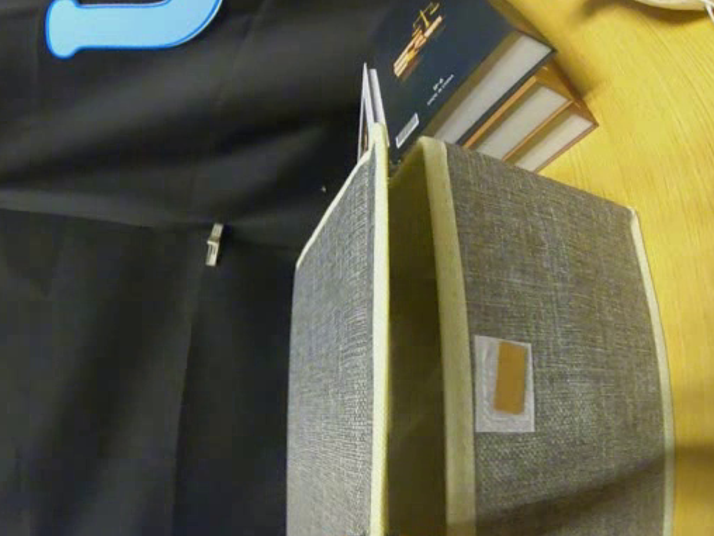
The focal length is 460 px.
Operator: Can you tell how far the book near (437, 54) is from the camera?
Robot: It's roughly 0.345 metres from the lens.
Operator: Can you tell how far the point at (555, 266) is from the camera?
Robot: It's roughly 0.213 metres from the lens.
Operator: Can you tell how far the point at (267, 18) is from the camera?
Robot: It's roughly 0.622 metres from the lens.
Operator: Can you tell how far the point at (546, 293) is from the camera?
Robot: It's roughly 0.202 metres from the lens.
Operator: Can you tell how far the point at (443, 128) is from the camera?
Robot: It's roughly 0.338 metres from the lens.
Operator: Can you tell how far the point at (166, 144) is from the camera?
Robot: It's roughly 0.873 metres from the lens.
